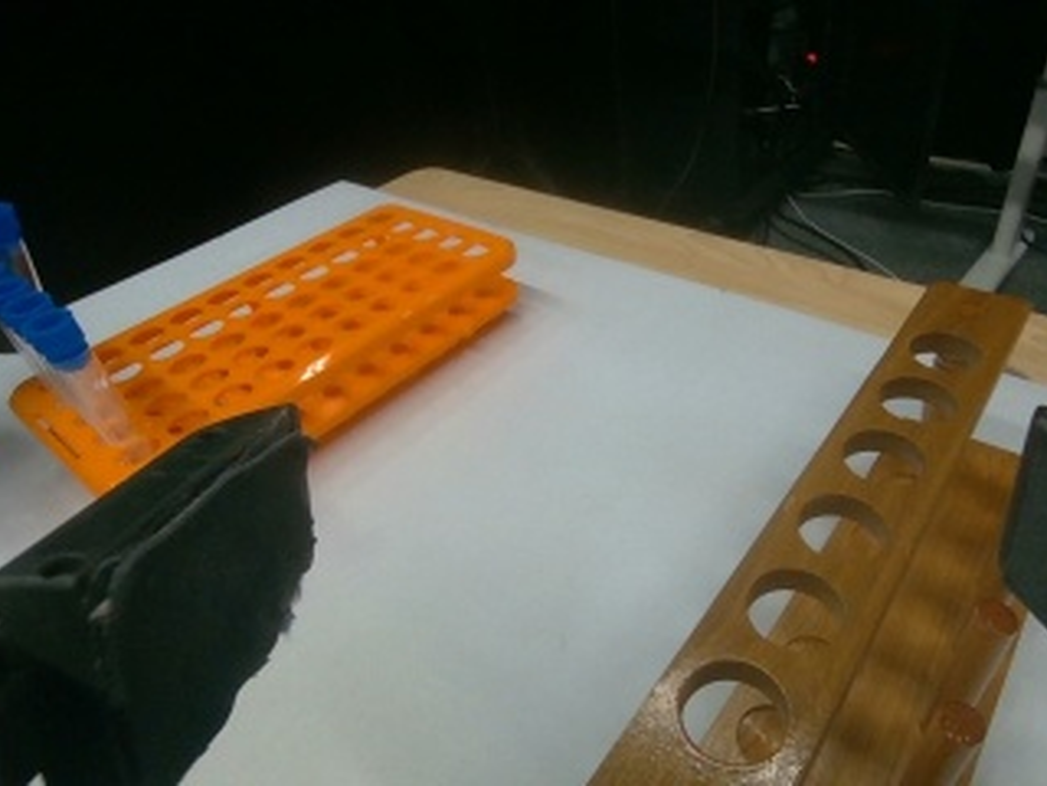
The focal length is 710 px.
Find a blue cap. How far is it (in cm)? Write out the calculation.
Location: (53, 335)
Opposite edges: (39, 315), (85, 362)
Size in the image = √((85 − 39)² + (362 − 315)²) = 66 px
True size ≈ 2.2 cm
Depth = focal length × true size / size in the image = 710 × 2.2 / 66 = 23.7 cm
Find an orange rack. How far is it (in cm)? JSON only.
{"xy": [315, 332], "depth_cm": 35.9}
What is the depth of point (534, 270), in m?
0.48
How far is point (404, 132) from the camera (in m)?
1.54
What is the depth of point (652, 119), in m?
1.57
